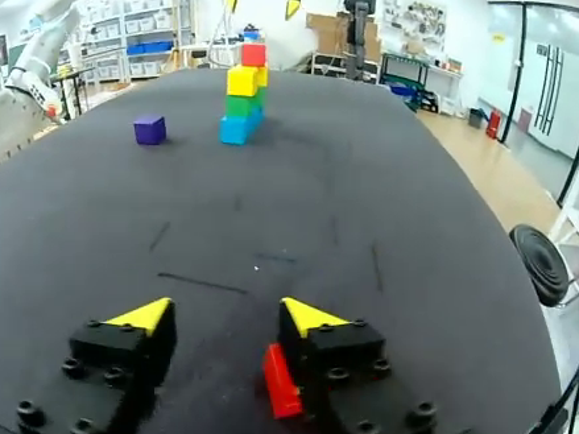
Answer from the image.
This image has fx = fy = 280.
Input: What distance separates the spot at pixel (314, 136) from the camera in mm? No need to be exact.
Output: 374 millimeters
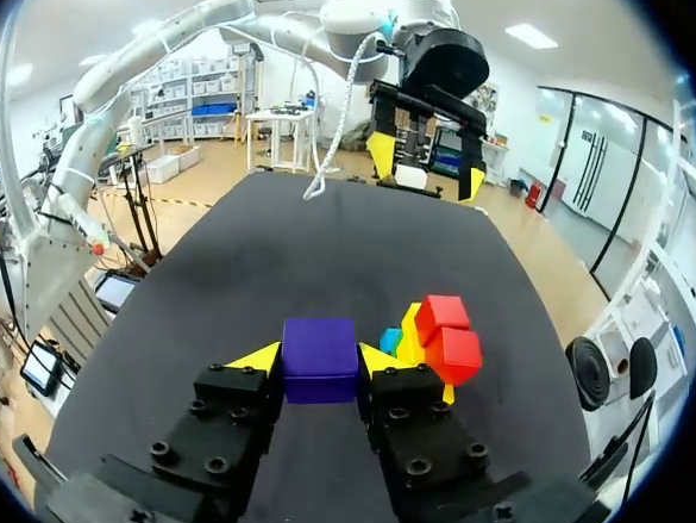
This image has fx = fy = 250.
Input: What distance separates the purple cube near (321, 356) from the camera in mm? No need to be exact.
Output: 90 millimeters
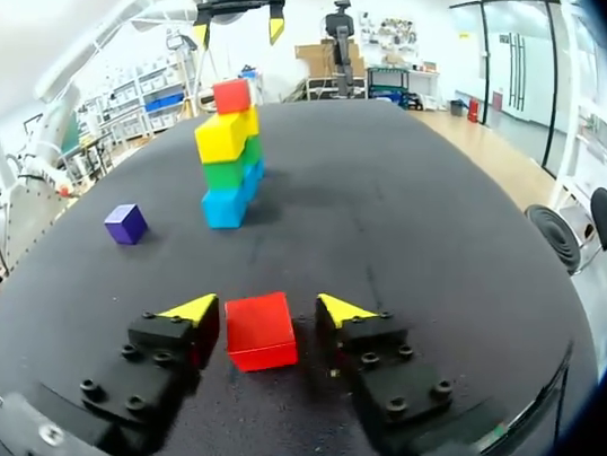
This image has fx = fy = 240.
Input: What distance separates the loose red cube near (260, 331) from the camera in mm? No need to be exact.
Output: 101 millimeters
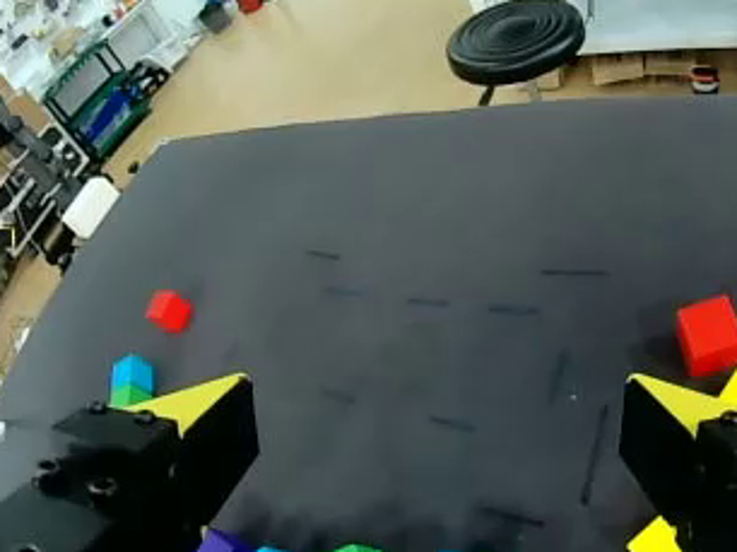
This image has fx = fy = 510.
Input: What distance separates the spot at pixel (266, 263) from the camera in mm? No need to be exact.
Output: 483 millimeters
